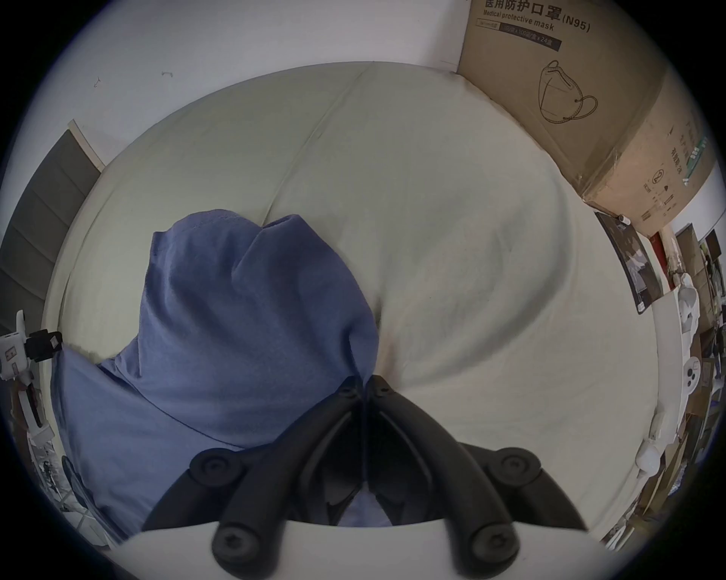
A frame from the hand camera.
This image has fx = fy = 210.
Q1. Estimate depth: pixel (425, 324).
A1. Roughly 116 millimetres

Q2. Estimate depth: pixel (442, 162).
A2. Roughly 170 millimetres

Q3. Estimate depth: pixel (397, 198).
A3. Roughly 150 millimetres

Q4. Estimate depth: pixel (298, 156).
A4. Roughly 171 millimetres

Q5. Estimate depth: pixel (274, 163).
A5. Roughly 168 millimetres

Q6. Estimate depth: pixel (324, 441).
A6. Roughly 58 millimetres

